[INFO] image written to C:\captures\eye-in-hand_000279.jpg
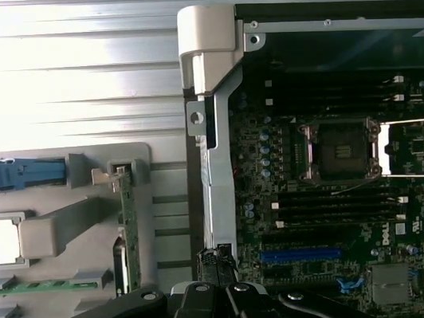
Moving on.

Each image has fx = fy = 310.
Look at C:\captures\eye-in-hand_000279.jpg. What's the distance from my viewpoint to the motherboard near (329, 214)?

approximately 0.364 m

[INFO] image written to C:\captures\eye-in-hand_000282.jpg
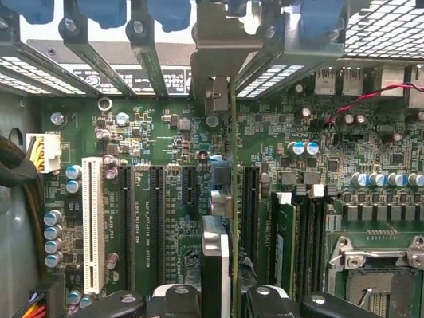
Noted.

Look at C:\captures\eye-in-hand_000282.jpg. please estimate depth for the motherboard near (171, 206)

approximately 0.208 m

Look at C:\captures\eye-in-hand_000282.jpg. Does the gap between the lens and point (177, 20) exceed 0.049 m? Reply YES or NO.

YES

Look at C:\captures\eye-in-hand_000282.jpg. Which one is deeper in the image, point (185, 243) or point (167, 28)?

point (185, 243)

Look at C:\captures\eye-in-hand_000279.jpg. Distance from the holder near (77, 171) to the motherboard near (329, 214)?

approximately 0.290 m

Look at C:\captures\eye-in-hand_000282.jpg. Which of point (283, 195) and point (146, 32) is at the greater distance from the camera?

point (283, 195)

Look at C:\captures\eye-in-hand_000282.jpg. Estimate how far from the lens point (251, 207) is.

approximately 0.206 m

